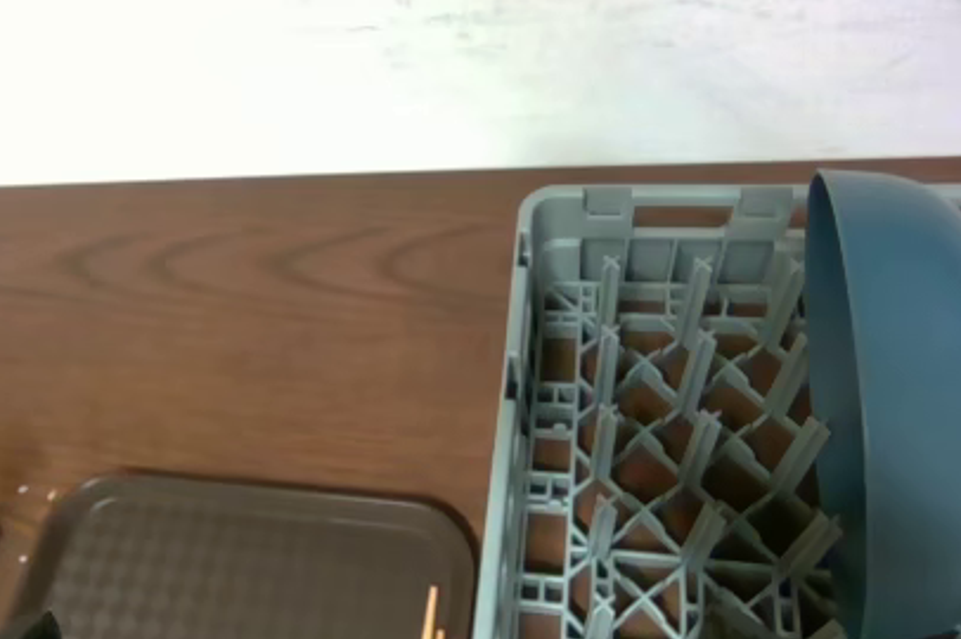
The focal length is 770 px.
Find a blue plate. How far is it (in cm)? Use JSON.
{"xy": [910, 349], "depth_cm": 24.0}
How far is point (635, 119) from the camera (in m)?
0.596
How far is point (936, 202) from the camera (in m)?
0.274
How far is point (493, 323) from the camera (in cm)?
57.4
